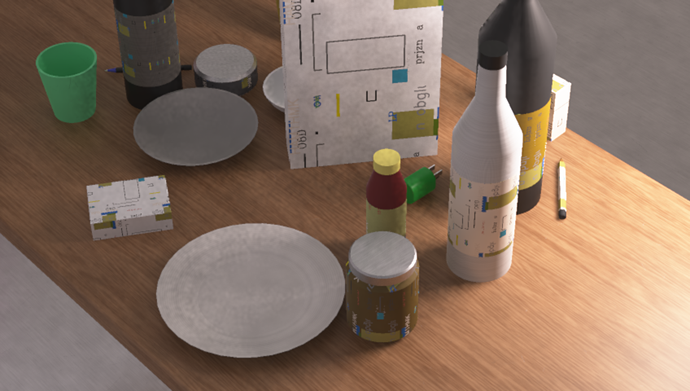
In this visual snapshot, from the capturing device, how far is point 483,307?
1620 millimetres

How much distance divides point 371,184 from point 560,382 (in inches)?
11.87

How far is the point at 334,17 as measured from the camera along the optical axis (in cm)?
166.1

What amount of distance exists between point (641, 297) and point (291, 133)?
46.6 centimetres

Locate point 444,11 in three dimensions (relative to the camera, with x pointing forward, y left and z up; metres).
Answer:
(3.242, -0.225, 0.414)

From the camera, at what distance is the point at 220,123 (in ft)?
6.130

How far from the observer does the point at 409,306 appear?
155.5 cm

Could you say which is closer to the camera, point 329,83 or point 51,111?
point 329,83

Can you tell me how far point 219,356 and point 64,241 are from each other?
0.885 feet

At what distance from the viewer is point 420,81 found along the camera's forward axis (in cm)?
173.9

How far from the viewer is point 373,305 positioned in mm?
1538

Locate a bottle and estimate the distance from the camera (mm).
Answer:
(386, 195), 1607 mm

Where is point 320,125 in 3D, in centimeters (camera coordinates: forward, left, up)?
(176.3, 2.9, 8.6)

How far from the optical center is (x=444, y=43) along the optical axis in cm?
315.0

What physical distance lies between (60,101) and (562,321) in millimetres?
707

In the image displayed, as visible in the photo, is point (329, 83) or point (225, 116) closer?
point (329, 83)

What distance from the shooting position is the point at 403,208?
5.354 ft

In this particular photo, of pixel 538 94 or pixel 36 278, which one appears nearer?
pixel 538 94

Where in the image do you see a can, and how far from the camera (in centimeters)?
(226, 69), 190.4 centimeters
